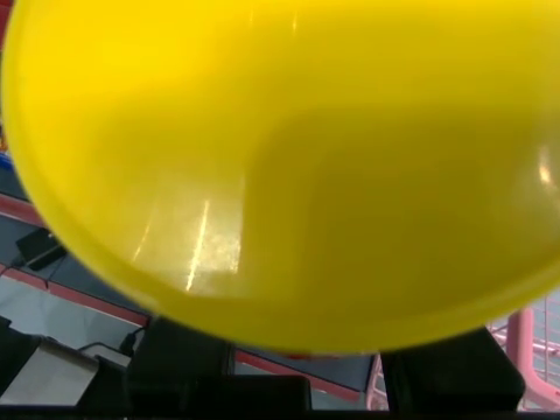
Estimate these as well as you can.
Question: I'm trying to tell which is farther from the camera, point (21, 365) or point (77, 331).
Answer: point (77, 331)

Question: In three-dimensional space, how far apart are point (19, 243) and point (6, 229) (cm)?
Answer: 8

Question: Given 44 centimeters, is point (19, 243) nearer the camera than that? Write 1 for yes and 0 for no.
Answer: 0

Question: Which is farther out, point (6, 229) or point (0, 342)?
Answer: point (6, 229)

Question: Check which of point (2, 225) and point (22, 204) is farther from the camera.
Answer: point (2, 225)

